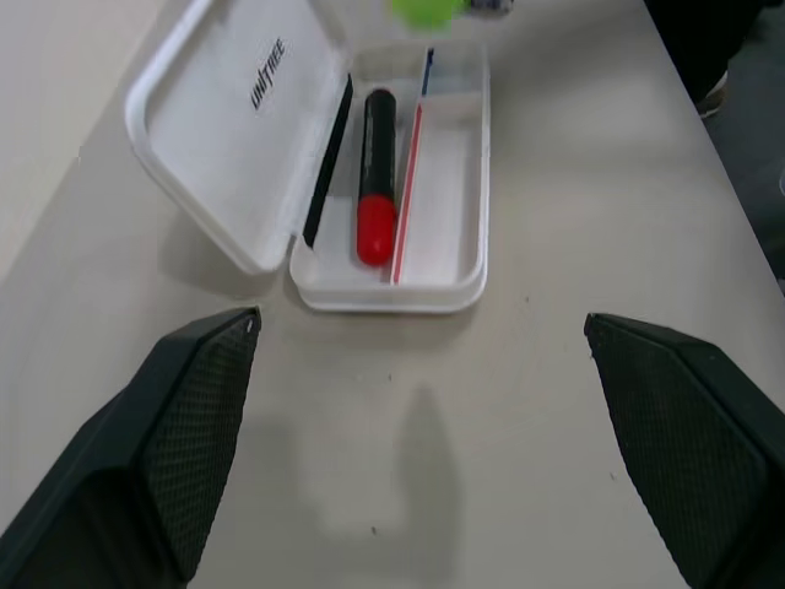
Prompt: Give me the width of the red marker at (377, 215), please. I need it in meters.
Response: 0.016 meters

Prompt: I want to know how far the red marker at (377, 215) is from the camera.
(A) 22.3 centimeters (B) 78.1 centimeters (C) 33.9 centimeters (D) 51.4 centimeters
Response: A

